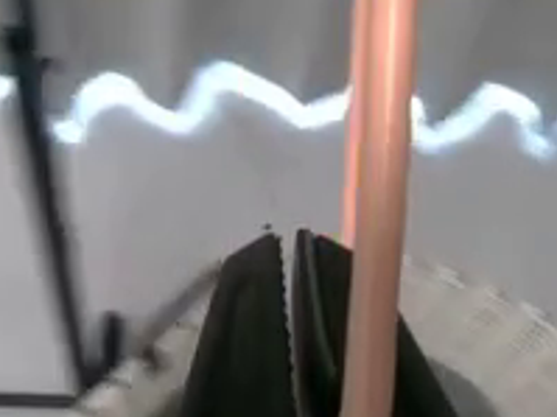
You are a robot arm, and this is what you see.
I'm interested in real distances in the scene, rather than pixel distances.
Straight-line distance, the point at (432, 197) to the point at (236, 60): 38 centimeters.
From where the picture was taken, the point at (244, 96) is about 152 centimeters away.
The point at (118, 174) sits 140 centimeters from the camera.
The 3D distance between the point at (96, 247) and the point at (244, 96) comes to 38 centimeters.
Looking through the camera, the point at (278, 202) is about 142 centimeters away.
The distance from the camera to the point at (236, 60) comes out to 149 centimeters.
From the lens, the point at (432, 197) is about 145 centimeters away.
Looking through the camera, the point at (513, 32) is about 143 centimeters away.
